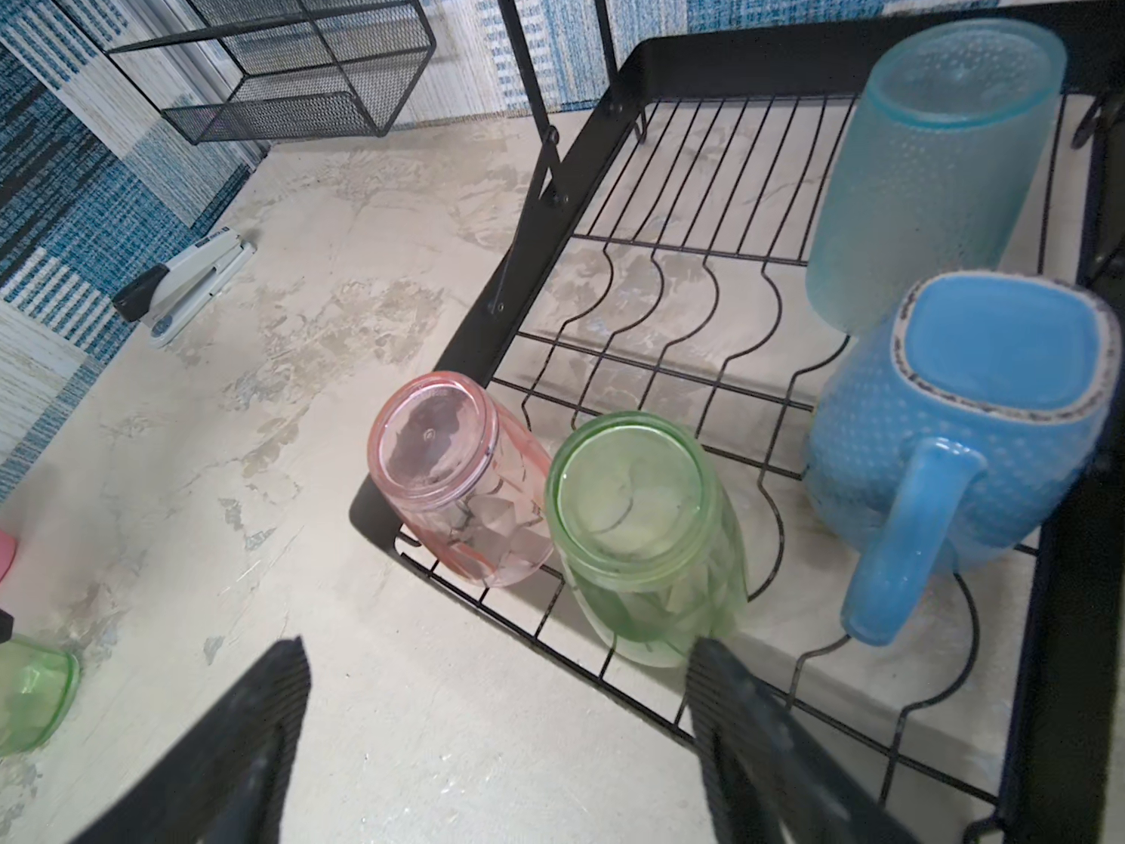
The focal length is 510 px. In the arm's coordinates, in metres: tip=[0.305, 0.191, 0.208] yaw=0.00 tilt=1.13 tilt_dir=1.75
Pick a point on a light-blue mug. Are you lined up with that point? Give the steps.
Light-blue mug: at (965, 401)
Spot straight below the gripper: (645, 746)
Gap right in the picture: about 0.121 m
Gap up in the picture: about 0.070 m
Picture right, in the arm's axes = (cos(yaw), sin(yaw)) = (cos(0.00), sin(0.00)) = (1.000, 0.000)
Picture up, in the arm's axes = (-sin(yaw), cos(yaw)) = (0.000, 1.000)
Move = gap right * picture right + gap up * picture up = 0.121 * (1.000, 0.000) + 0.070 * (0.000, 1.000) = (0.121, 0.070) m
Target = tip + move = (0.305, 0.191) + (0.121, 0.070) = (0.426, 0.261) m
Distance to move = sqrt(0.121^2 + 0.070^2) = 0.140 m
Lined up (within 0.02 m)? 0.140 >= 0.02, so no
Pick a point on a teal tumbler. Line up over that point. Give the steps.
Teal tumbler: at (950, 128)
Spot straight below the gripper: (645, 746)
Gap right in the picture: about 0.158 m
Gap up in the picture: about 0.169 m
Picture right, in the arm's axes = (cos(yaw), sin(yaw)) = (cos(0.00), sin(0.00)) = (1.000, 0.000)
Picture up, in the arm's axes = (-sin(yaw), cos(yaw)) = (0.000, 1.000)
Move = gap right * picture right + gap up * picture up = 0.158 * (1.000, 0.000) + 0.169 * (0.000, 1.000) = (0.158, 0.169) m
Target = tip + move = (0.305, 0.191) + (0.158, 0.169) = (0.463, 0.360) m
Distance to move = sqrt(0.158^2 + 0.169^2) = 0.231 m
Lined up before moving (within 0.02 m)? 0.231 >= 0.02, so no
